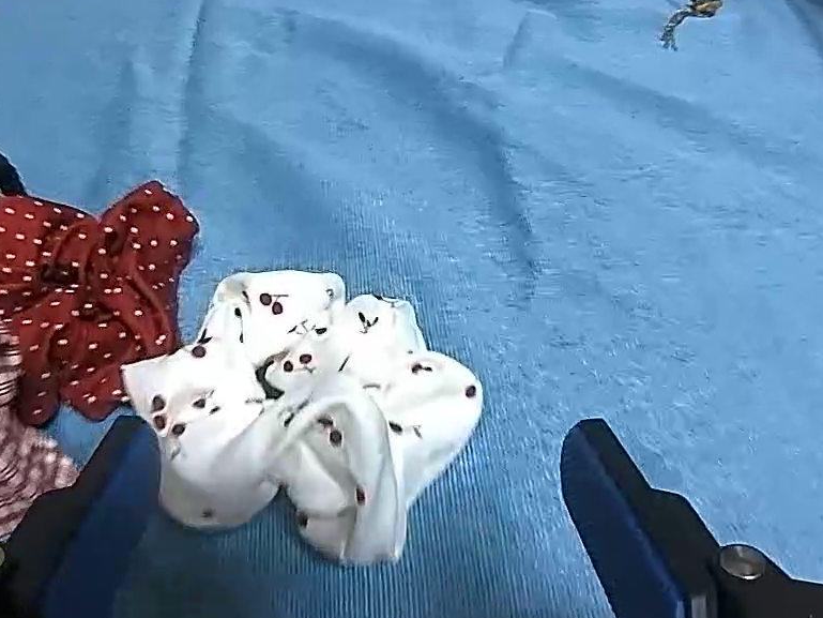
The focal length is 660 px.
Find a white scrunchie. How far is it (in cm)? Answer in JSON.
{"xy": [368, 412], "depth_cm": 13.5}
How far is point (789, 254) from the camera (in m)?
0.213
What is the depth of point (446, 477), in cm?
16.8
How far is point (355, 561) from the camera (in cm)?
14.2
